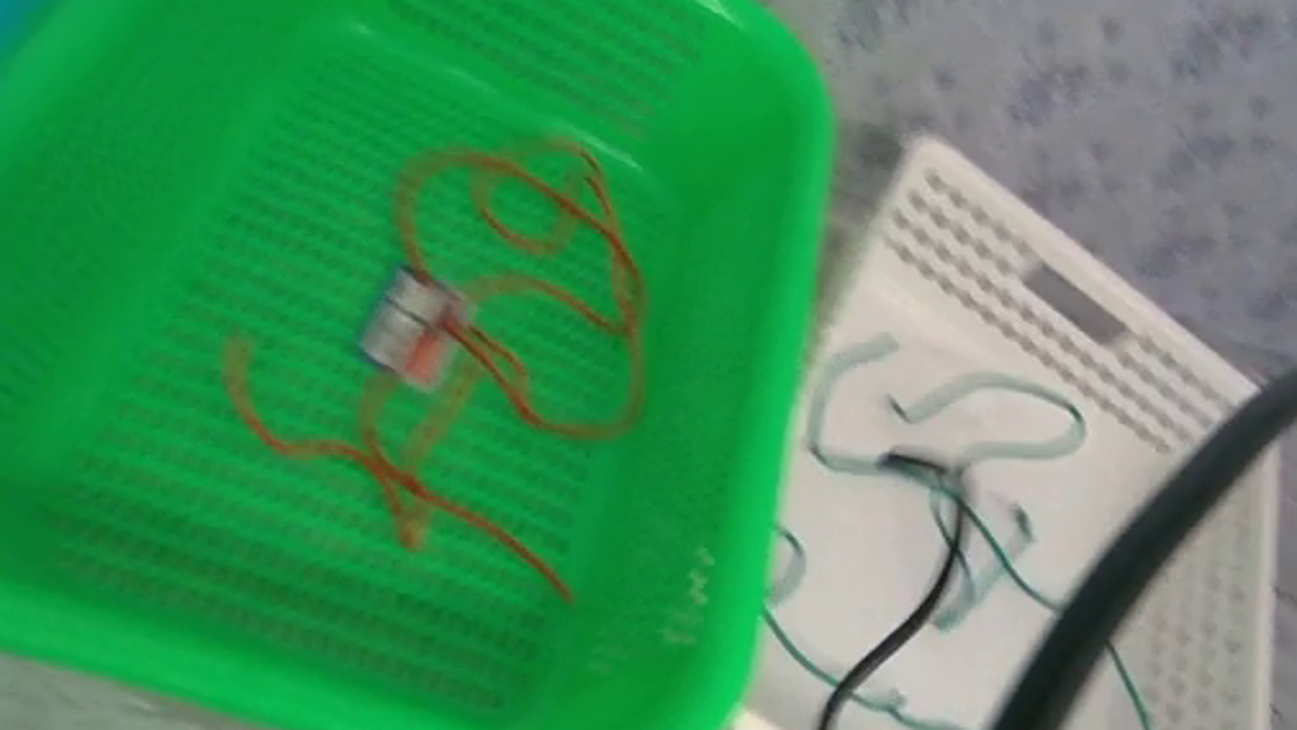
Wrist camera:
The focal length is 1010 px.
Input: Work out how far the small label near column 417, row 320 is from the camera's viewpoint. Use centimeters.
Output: 41.5 centimeters.
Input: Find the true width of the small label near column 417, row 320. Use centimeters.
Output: 3.4 centimeters.
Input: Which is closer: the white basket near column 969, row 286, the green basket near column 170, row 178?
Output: The green basket.
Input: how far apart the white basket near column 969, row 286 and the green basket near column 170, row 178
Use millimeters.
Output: 392 millimeters.
